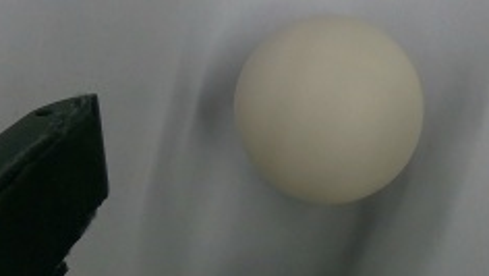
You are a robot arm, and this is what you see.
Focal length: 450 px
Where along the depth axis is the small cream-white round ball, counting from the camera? about 78 millimetres
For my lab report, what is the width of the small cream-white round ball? about 36 millimetres
